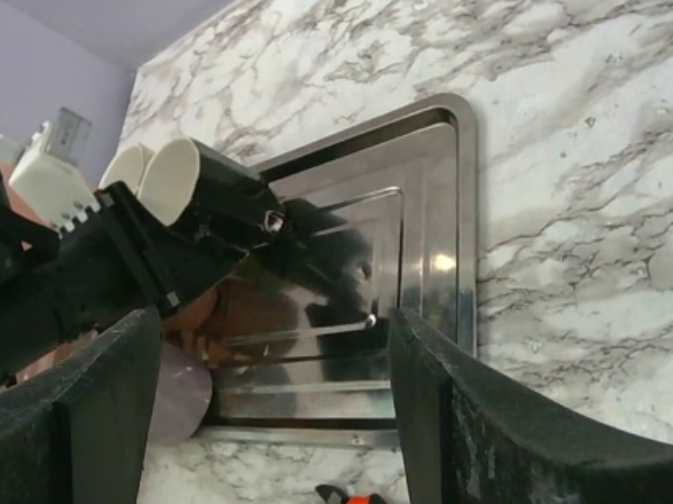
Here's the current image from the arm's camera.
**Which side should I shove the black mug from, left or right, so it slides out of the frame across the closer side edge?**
right

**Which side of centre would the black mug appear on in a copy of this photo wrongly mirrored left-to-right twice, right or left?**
left

